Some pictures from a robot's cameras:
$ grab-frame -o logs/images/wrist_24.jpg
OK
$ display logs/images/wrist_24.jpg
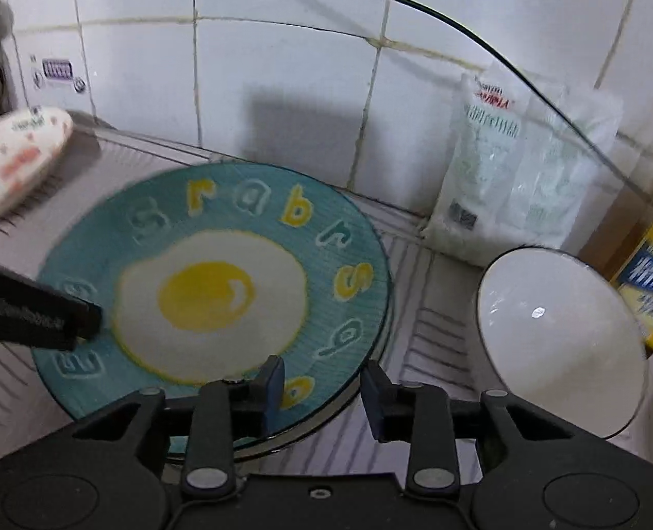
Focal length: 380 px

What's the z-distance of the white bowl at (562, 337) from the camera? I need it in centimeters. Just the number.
20.2
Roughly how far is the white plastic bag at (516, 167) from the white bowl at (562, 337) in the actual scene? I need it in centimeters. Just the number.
10.8
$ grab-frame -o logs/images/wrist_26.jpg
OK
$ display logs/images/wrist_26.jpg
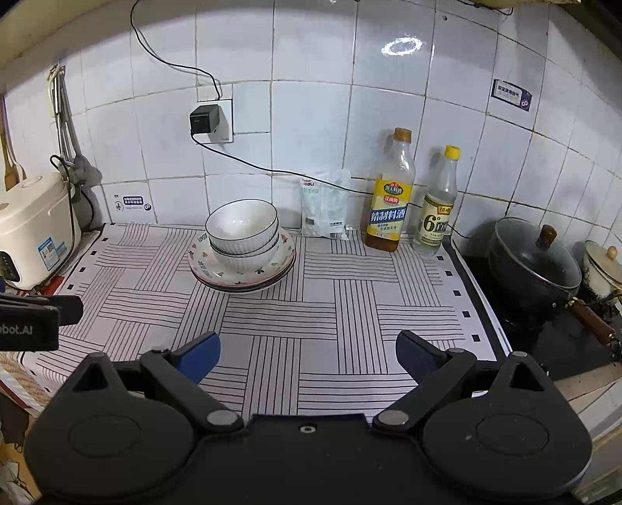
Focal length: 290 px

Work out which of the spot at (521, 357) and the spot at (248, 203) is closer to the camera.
spot at (521, 357)
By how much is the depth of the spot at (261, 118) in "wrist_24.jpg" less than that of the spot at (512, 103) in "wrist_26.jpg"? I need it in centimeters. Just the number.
13.5
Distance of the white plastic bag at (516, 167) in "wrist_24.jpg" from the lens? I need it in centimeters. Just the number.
20.3
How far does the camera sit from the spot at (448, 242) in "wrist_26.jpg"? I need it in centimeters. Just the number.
65.3
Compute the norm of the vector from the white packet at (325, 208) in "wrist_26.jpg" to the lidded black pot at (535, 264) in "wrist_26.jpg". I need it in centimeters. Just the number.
52.8
